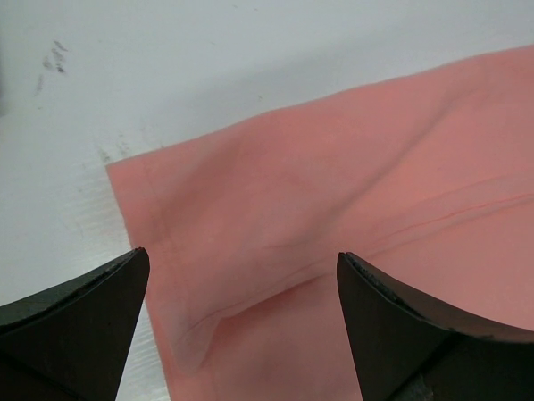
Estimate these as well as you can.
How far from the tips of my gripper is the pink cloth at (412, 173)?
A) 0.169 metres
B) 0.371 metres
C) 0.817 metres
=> A
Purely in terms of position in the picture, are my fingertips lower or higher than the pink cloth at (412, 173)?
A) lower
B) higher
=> A
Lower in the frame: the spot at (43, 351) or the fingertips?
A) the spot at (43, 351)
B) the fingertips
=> A
